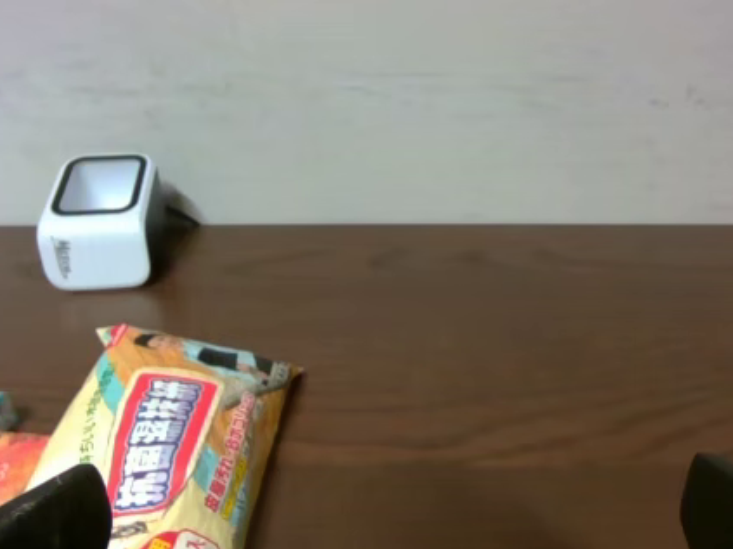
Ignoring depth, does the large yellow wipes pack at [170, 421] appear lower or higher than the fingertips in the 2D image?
higher

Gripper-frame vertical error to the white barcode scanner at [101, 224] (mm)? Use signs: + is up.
-57

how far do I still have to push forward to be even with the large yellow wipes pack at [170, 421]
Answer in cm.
15.4

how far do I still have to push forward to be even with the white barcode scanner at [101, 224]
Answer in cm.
37.7

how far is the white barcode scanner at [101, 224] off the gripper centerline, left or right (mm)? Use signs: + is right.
-239

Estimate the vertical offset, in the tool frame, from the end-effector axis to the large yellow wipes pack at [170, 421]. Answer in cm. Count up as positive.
-9.2

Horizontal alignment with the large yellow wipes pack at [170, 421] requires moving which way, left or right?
left

